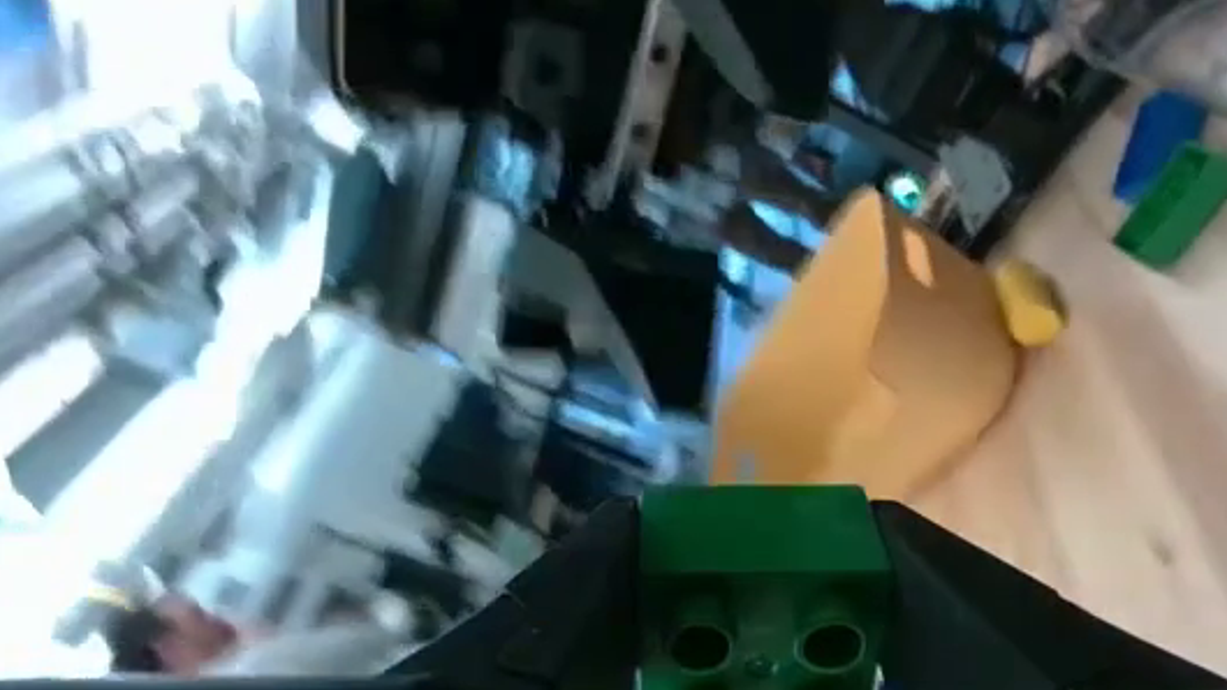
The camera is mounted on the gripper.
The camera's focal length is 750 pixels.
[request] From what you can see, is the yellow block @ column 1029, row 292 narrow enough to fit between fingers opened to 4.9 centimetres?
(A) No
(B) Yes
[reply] B
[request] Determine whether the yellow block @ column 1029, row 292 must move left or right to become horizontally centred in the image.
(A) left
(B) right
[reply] A
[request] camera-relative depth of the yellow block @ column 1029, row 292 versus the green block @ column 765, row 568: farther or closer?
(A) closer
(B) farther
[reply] B
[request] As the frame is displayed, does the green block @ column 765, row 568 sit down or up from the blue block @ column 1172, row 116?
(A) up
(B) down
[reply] B
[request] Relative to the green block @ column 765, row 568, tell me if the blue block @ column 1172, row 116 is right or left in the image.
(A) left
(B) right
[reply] B
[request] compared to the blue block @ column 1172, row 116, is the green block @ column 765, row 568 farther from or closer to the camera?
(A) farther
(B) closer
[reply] B
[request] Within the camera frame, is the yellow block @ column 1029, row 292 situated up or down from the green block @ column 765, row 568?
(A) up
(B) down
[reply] A
